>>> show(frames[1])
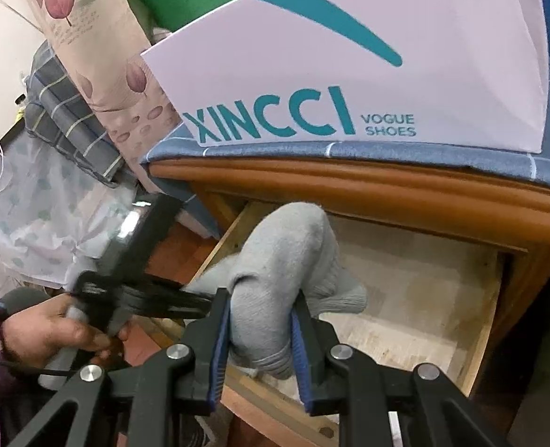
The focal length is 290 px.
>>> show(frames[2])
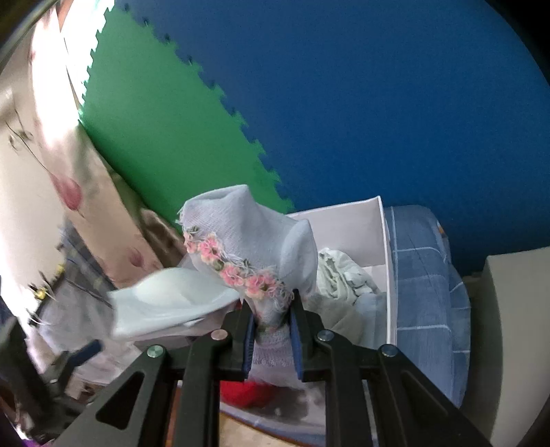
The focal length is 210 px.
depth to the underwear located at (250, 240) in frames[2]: 0.10 metres
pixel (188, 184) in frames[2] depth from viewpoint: 0.60 metres
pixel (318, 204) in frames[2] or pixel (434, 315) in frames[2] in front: Pixel (434, 315) in frames[2]
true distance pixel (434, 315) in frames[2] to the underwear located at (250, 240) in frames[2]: 0.23 metres
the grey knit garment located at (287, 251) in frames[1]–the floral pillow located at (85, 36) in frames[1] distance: 0.84 metres
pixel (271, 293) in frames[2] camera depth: 0.09 metres
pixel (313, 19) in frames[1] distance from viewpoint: 0.12 metres
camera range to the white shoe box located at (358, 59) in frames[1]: 0.13 metres
